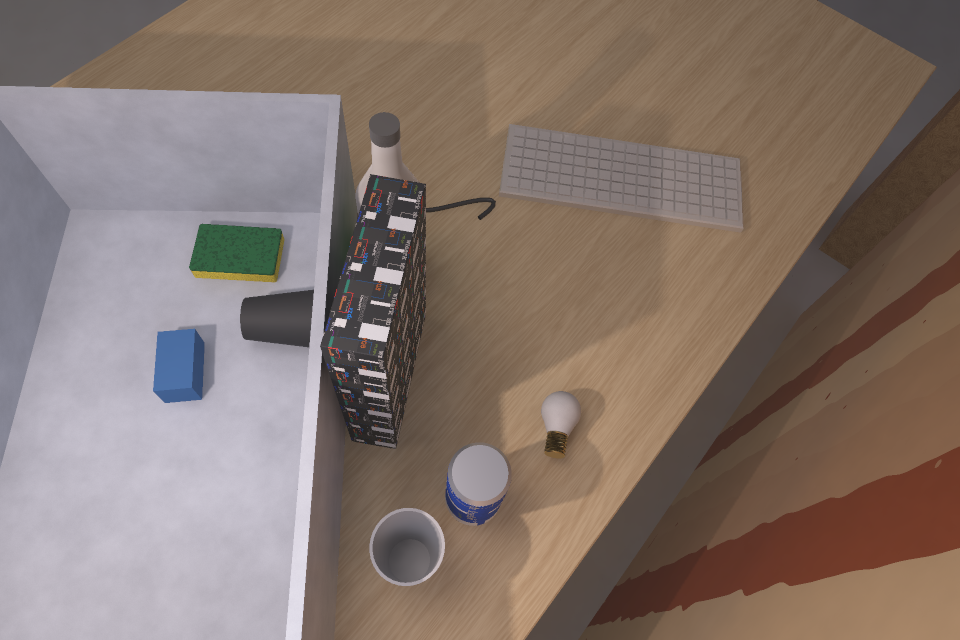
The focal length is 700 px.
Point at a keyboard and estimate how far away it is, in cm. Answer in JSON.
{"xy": [622, 178], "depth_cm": 102.6}
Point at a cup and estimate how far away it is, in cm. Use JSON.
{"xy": [407, 546], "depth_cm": 78.9}
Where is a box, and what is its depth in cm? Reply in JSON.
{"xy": [379, 311], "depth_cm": 60.5}
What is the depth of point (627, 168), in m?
1.035
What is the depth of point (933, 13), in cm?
244.6
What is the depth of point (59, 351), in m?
0.863
